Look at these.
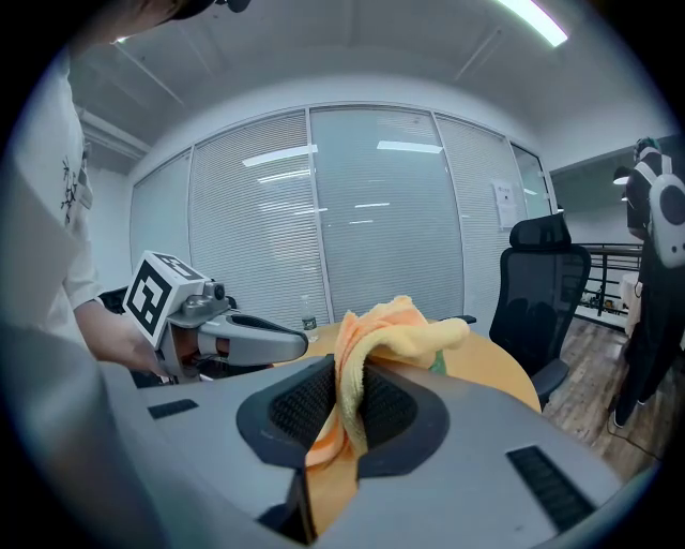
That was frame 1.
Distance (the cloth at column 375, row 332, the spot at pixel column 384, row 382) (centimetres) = 2.9
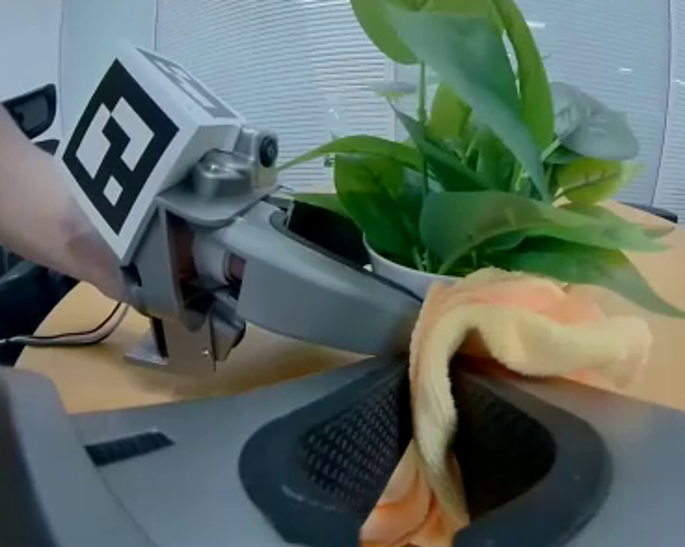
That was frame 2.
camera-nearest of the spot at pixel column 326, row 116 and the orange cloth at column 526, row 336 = orange cloth at column 526, row 336
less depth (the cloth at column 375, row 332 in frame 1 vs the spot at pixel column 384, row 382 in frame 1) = spot at pixel column 384, row 382 in frame 1
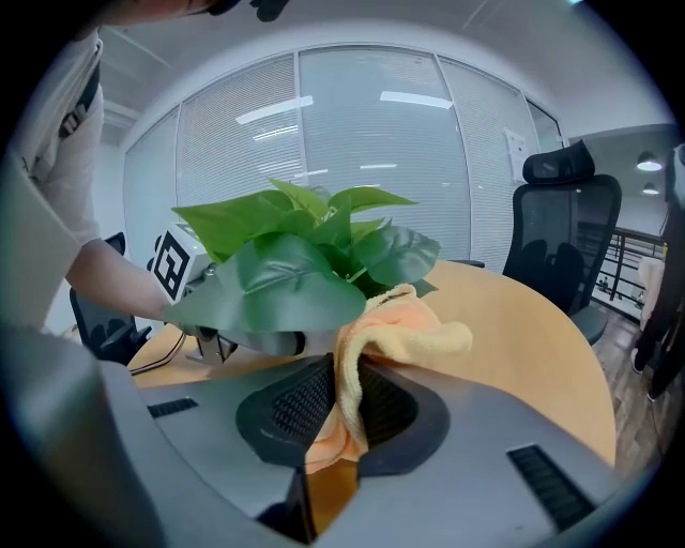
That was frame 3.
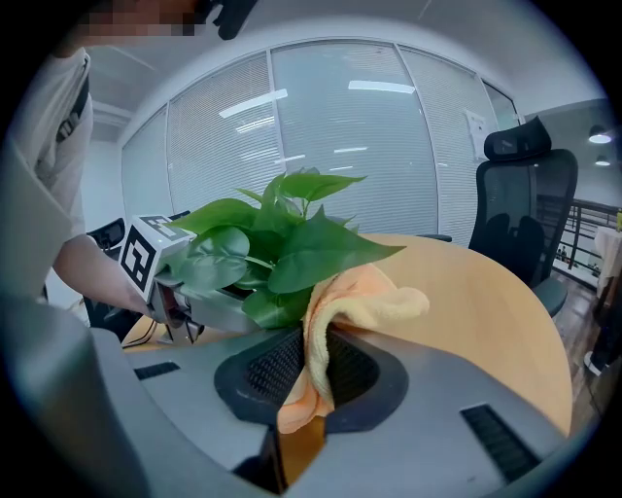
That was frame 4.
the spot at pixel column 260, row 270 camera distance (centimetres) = 12.1
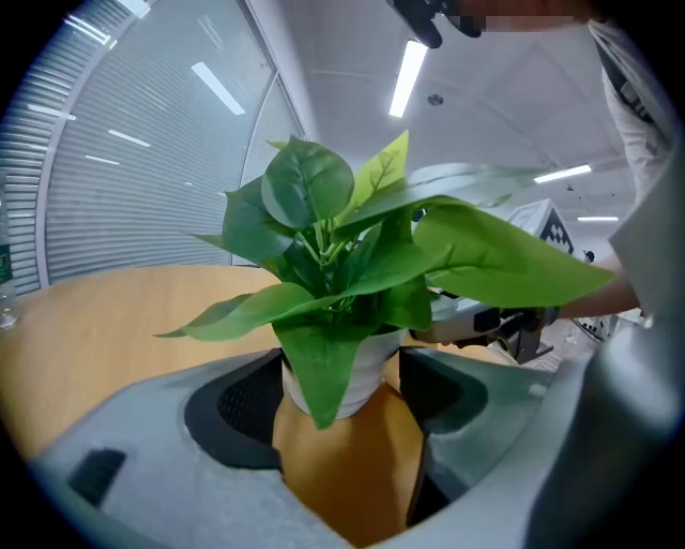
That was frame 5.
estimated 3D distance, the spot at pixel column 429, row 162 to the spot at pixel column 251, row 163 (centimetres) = 347.1
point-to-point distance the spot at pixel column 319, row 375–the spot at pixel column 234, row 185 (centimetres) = 136.8
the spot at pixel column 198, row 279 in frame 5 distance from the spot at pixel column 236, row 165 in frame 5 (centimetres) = 101.7
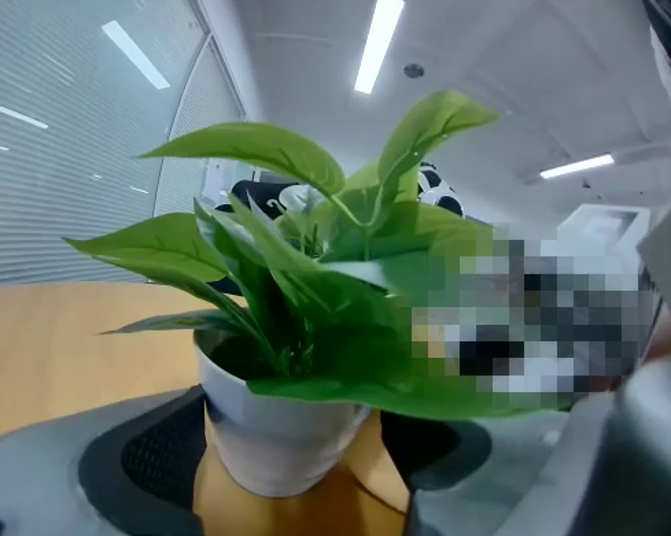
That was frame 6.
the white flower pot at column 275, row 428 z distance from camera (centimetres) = 5.6
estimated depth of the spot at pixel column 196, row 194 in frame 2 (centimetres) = 12.0
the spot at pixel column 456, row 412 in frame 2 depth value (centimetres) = 9.6
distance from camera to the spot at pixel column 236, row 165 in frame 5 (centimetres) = 91.6
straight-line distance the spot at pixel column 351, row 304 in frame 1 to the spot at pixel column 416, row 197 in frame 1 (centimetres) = 95.5
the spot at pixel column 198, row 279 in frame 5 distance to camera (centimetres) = 37.6
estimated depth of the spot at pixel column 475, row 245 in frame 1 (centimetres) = 117.8
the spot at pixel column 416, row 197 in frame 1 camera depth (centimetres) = 111.4
